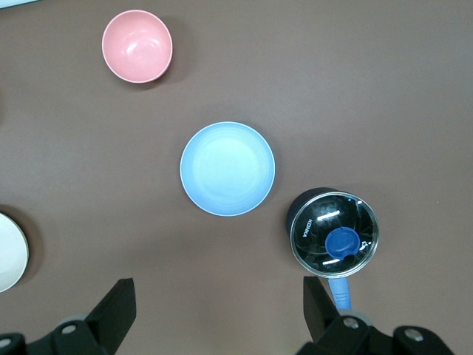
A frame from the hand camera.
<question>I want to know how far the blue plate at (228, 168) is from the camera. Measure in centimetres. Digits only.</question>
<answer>61.9</answer>
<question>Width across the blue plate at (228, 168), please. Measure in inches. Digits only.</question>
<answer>7.9</answer>
